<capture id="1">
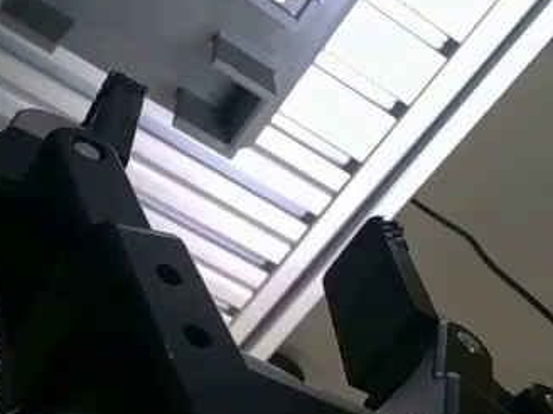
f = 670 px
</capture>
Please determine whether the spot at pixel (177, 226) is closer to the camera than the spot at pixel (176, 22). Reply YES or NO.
NO
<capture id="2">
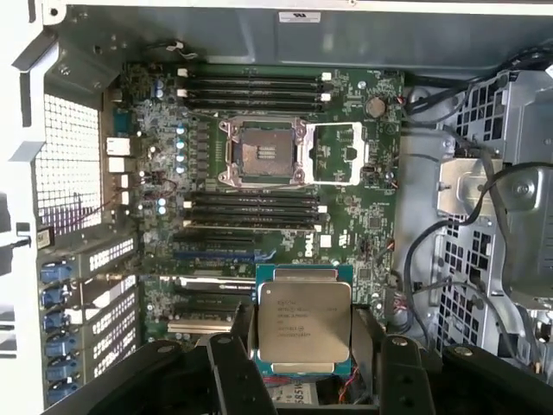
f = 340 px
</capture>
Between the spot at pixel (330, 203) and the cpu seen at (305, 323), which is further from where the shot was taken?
spot at pixel (330, 203)
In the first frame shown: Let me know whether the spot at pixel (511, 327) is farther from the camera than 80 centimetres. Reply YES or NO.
YES
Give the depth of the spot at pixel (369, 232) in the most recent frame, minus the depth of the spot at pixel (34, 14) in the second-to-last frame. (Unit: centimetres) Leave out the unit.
9.1
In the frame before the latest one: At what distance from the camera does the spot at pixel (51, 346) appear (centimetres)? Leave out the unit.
8.8
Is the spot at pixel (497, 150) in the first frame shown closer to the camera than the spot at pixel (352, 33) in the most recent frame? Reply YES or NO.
NO
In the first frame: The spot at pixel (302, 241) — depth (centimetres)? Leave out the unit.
38.9
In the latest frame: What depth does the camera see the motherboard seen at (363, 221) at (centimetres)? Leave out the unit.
37.9
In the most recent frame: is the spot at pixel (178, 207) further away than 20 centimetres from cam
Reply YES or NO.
YES
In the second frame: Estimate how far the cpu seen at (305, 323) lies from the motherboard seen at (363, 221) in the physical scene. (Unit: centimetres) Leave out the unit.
24.0
